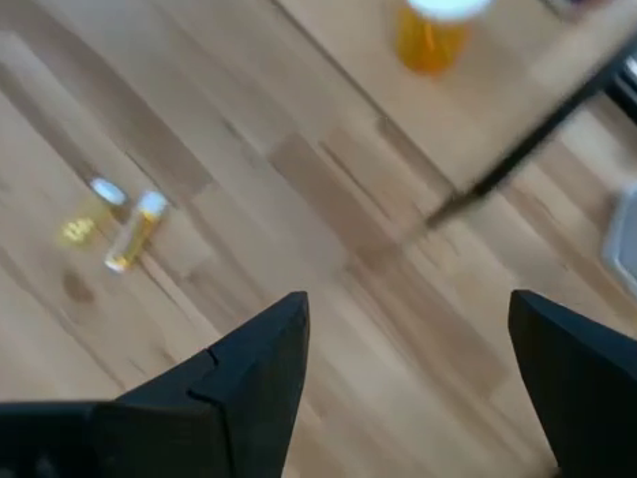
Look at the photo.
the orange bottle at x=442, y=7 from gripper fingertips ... 14.3 cm
